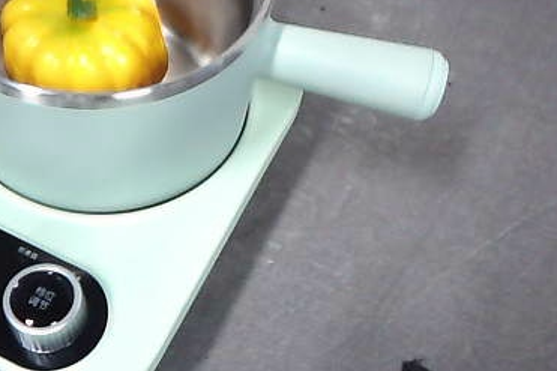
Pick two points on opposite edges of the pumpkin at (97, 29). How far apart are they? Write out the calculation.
Physical size ~ 7.6 cm
Opposite edges: (0, 29), (161, 29)
Size in the image = 161 - 0 = 161 px
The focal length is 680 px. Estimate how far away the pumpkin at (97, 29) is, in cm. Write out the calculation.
Depth = focal length * physical size / size in the image = 680 * 7.6 / 161 = 32.1 cm
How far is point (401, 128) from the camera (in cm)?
43.1
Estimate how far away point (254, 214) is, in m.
0.395
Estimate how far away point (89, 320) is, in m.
0.294
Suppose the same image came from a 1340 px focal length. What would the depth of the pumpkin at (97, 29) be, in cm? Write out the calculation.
Depth = focal length * physical size / size in the image = 1340 * 7.6 / 161 = 63.3 cm
